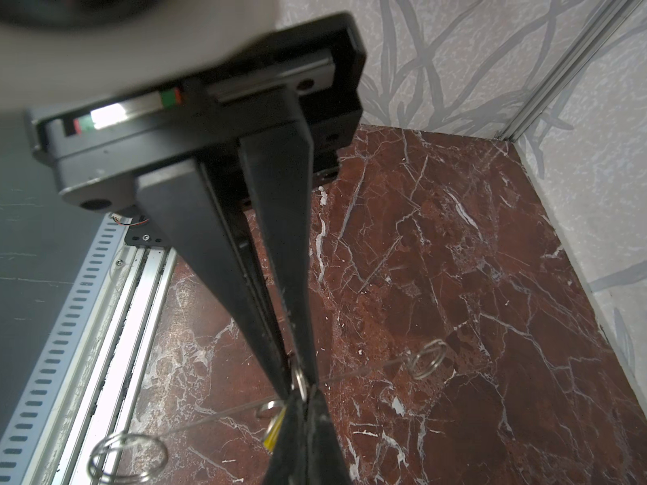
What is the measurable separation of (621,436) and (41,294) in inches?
32.76

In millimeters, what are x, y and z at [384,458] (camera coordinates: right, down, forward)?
(74, 250, 343)

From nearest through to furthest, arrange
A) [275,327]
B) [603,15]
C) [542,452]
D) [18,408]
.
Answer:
[275,327]
[18,408]
[542,452]
[603,15]

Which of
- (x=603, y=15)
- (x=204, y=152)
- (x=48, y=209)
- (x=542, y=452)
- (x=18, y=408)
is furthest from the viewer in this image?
(x=603, y=15)

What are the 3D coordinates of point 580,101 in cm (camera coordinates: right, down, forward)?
(51.8, -26.8, 59.7)

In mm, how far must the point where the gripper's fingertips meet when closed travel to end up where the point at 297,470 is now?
33

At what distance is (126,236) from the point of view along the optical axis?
410 millimetres

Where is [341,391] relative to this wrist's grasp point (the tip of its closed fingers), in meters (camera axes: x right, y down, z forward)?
(0.032, 0.138, 0.277)

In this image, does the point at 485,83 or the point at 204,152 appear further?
the point at 485,83

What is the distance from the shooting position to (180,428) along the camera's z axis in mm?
316

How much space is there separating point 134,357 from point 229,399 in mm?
139

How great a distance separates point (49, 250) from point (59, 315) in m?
0.107

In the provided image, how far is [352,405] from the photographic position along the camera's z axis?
0.365 meters

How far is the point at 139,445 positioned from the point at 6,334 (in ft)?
0.754

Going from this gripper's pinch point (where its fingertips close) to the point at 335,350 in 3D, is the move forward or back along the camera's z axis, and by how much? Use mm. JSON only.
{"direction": "forward", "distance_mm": 300}

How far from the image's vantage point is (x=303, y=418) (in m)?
0.076

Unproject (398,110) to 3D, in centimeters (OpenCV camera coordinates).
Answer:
(18.4, -30.9, 70.1)

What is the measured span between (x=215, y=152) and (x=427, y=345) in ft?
1.394

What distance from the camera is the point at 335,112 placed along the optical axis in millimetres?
101

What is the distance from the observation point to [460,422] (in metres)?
0.380

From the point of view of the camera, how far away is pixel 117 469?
288 mm

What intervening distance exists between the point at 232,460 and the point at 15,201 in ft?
1.676

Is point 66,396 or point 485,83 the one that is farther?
point 485,83

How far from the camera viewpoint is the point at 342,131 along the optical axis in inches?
4.37

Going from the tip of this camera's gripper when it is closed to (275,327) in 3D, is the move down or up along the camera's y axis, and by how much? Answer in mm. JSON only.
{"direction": "up", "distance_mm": 23}

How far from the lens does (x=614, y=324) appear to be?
0.505 meters
